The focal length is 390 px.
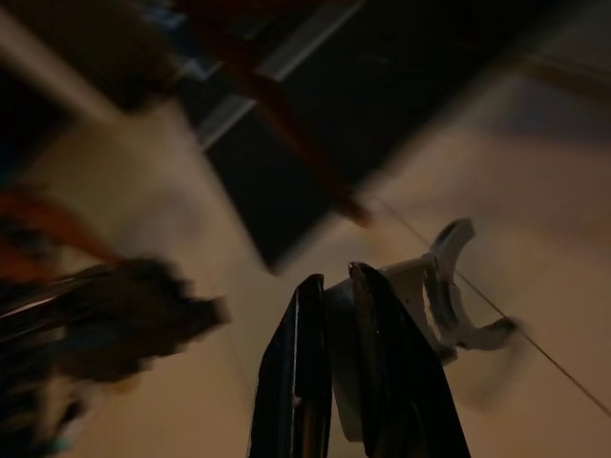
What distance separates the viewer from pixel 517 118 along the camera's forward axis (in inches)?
37.51

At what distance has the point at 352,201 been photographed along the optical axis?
3.376 feet

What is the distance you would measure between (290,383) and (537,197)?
3.114 ft

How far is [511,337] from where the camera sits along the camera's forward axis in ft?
2.281

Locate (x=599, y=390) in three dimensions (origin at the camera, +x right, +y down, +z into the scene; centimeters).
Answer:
(45.0, 25.6, 58.7)

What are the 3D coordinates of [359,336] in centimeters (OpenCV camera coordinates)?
(1.2, 2.4, 8.1)

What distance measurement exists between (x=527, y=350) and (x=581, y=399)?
99 mm

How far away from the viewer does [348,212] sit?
1.028 m

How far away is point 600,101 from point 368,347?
108.4cm

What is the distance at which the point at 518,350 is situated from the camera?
0.675m

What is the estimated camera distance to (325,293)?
3.92 inches

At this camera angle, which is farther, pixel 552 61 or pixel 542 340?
pixel 552 61

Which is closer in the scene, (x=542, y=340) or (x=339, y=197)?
(x=542, y=340)

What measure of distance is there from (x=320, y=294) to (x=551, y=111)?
1.056 m

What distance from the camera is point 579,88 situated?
90.9 cm

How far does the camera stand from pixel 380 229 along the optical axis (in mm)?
960

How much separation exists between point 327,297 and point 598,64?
113.2 cm

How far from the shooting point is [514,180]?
0.883 meters

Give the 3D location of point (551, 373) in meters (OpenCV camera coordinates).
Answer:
(0.406, 0.248, 0.630)

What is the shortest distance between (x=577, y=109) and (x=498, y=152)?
19.3 centimetres
